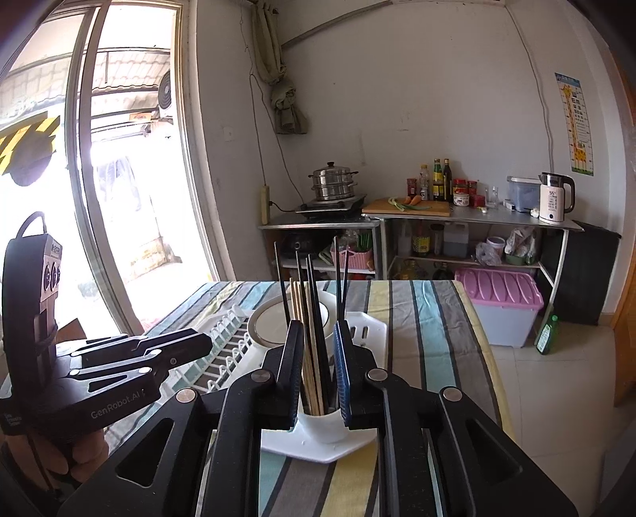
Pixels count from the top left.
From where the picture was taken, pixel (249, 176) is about 1.34 m away.
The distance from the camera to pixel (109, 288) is 0.79 m.
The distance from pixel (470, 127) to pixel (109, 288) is 2.08 m.
